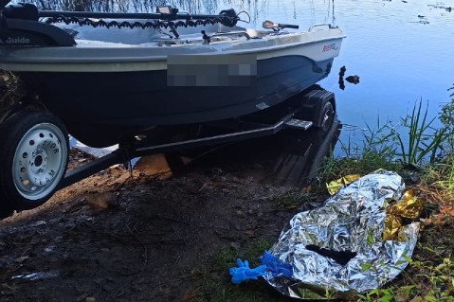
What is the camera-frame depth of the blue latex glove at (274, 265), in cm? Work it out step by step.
Edges: (261, 256), (291, 276)
Physical size across the line of sight ≈ 19.1 cm
Size in pixels = √((291 - 261)² + (276 - 256)²) = 36 px
Focal length ≈ 570 px
Distance from the camera = focal length · physical size / size in pixels = 570 · 19.1 / 36 = 302.4 cm
